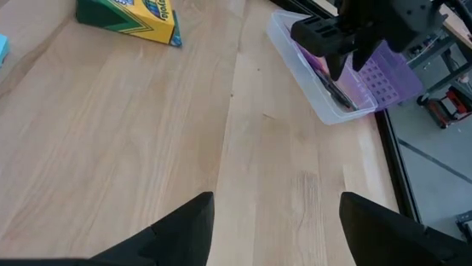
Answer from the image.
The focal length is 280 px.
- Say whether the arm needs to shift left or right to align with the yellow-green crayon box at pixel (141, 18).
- Looks like left.
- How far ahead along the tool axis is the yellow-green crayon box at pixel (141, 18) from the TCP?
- 239 mm more.
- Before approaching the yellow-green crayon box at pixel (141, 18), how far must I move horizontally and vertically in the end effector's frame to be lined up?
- It's 130 mm to the left and 90 mm up in the gripper's frame.
